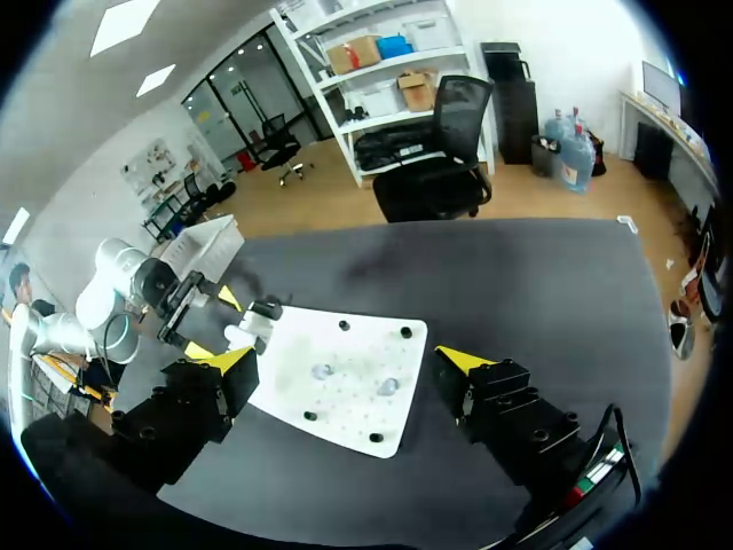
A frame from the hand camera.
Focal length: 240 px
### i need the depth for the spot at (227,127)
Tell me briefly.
3.74 m.

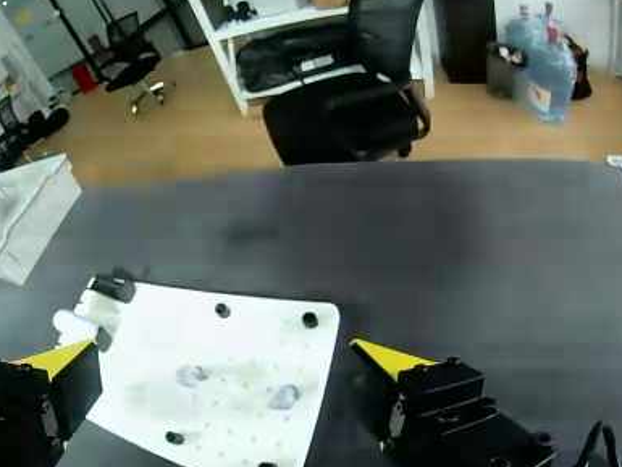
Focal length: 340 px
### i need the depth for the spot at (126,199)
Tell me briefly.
0.46 m.

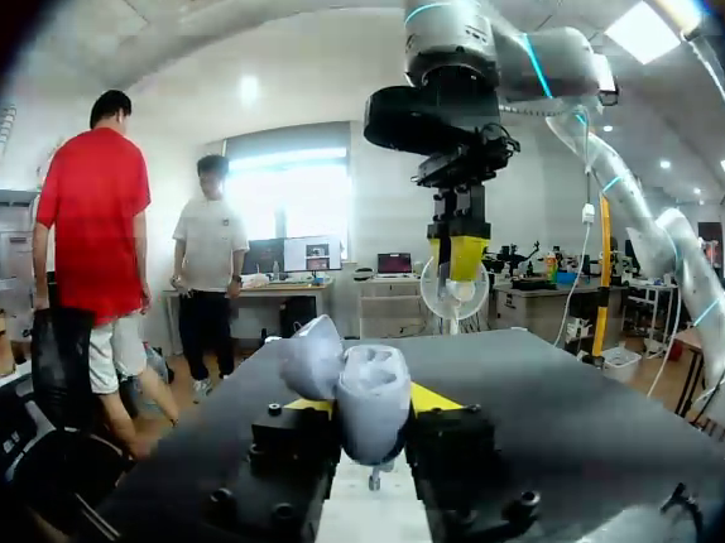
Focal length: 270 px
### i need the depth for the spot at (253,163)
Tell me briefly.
2.91 m.

